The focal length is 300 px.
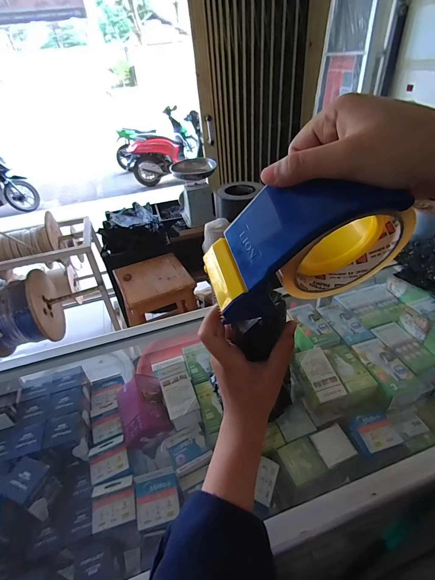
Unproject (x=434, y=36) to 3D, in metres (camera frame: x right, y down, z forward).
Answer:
(0.903, -1.054, 1.248)

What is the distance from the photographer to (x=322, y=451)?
0.503 m

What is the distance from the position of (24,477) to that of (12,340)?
3.544 feet

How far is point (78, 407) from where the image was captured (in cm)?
53.7

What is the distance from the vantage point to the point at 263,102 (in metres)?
2.201

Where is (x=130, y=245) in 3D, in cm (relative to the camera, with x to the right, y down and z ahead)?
(-46.9, -23.8, 161.3)

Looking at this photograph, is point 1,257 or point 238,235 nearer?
point 238,235

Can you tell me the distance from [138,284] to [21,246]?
548 mm

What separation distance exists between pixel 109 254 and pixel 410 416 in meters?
1.474

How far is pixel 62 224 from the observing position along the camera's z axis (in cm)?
166.4

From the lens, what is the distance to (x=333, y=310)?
0.677 metres

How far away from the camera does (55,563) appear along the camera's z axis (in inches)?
17.90

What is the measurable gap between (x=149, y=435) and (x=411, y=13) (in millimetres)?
1971

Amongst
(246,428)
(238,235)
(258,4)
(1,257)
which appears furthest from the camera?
(258,4)

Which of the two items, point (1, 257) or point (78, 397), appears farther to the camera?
point (1, 257)

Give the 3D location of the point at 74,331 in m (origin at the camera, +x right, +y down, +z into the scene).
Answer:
(-1.053, 0.304, 2.206)

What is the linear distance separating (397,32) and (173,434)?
6.342 ft

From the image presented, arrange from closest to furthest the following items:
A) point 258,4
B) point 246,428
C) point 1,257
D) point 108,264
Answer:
point 246,428 < point 1,257 < point 108,264 < point 258,4

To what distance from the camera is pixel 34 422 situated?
0.505 m

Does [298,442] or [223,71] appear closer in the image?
[298,442]

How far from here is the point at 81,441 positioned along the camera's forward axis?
1.683ft

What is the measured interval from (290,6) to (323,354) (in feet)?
7.841

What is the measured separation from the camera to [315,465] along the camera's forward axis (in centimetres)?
48.7
